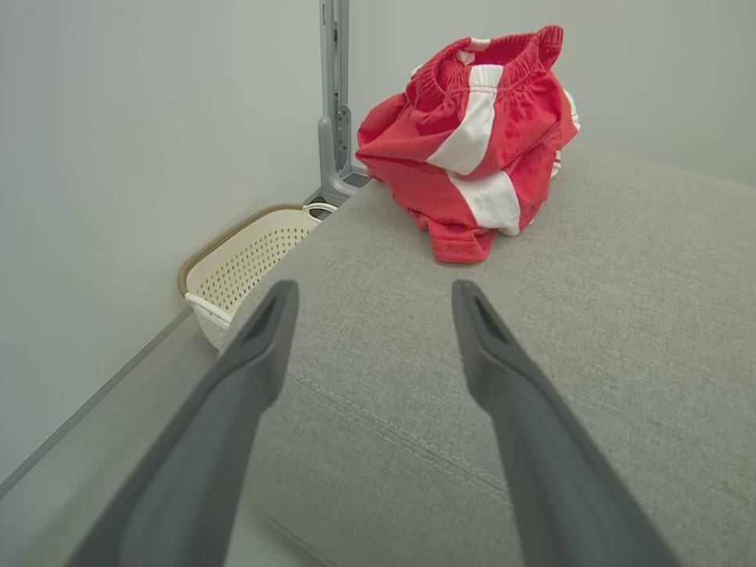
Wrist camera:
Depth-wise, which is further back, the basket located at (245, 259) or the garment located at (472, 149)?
basket
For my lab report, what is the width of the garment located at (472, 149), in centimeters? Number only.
15.5
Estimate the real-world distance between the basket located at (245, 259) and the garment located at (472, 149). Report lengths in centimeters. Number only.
54.5
